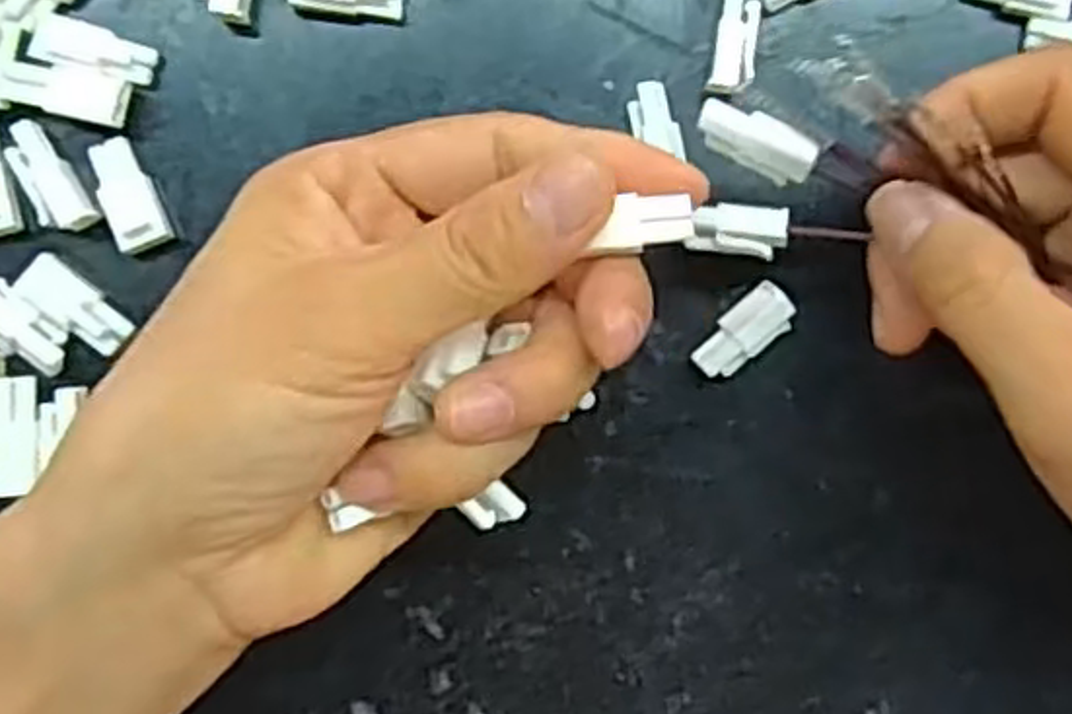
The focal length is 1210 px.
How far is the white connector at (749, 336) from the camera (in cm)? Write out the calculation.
Edge pixels: (697, 370), (788, 294)
True span ≈ 2.7 cm
Apparent span = √((788 - 697)² + (370 - 294)²) = 119 px
Depth = focal length · true span / apparent span = 1210 · 2.7 / 119 = 27.5 cm
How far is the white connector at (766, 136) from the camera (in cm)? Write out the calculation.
Edge pixels: (699, 112), (814, 171)
True span ≈ 2.7 cm
Apparent span = √((814 - 699)² + (171 - 112)²) = 129 px
Depth = focal length · true span / apparent span = 1210 · 2.7 / 129 = 25.3 cm
